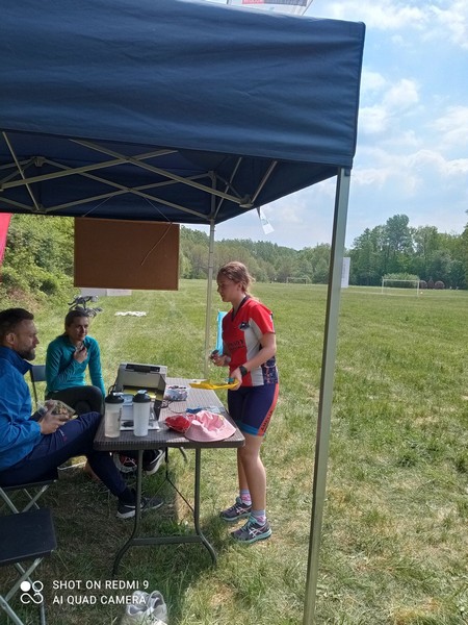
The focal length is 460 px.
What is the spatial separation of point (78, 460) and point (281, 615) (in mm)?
2005

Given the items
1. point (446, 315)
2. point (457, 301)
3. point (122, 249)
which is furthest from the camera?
point (457, 301)

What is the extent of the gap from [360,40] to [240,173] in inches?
67.6

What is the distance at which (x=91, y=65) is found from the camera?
1.46 m

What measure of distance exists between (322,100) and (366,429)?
3633 mm

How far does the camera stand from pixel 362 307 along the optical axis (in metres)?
24.1

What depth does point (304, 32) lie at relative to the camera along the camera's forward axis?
1.60m

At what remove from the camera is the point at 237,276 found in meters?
2.54

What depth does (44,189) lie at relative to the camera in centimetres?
389

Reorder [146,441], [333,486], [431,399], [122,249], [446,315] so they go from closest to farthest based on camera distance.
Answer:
[146,441] < [333,486] < [122,249] < [431,399] < [446,315]

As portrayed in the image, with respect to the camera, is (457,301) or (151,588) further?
(457,301)

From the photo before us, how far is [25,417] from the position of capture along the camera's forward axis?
2.18 meters

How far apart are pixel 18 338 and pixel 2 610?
46.4 inches

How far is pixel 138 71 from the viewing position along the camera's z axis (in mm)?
1495

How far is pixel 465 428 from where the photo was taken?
4965mm

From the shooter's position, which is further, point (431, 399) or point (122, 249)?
point (431, 399)

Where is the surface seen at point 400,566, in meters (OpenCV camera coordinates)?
(0.88, 1.34, 2.43)

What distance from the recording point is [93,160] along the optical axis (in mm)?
3449

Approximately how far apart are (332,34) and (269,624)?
235 centimetres

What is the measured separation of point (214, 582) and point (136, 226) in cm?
306

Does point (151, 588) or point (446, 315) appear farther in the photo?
point (446, 315)

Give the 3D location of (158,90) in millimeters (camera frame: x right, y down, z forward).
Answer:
(-248, -730, 1518)

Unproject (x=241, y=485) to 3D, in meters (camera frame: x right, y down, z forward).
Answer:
(0.05, 1.08, 2.88)
